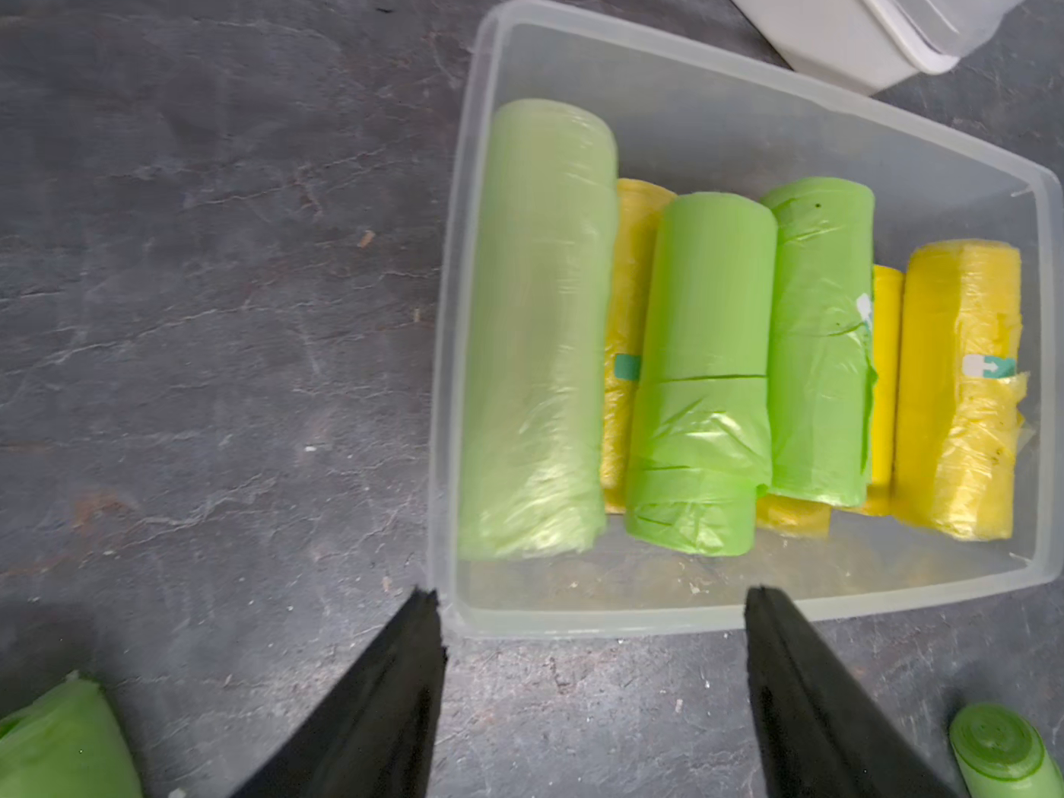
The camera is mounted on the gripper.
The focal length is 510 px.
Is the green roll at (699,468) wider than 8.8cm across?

nope

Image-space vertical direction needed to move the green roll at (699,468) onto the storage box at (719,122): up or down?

up

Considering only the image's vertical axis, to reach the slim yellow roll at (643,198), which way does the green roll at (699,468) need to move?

up

